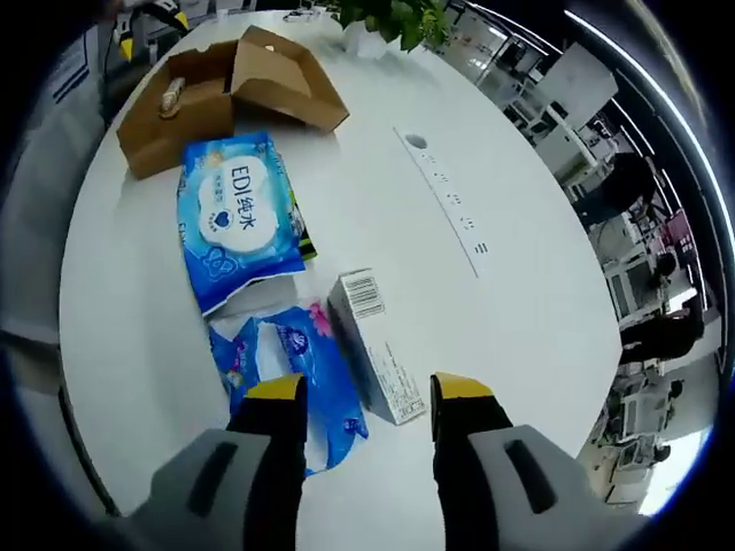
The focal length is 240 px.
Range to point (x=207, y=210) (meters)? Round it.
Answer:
0.18 m
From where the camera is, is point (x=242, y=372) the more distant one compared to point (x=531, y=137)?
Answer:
No
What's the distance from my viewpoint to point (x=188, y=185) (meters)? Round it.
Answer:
0.19 m
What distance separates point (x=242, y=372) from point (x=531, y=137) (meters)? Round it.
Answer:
3.42 m
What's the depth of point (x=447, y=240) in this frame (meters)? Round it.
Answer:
0.30 m
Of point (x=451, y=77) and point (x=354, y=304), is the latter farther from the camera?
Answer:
No
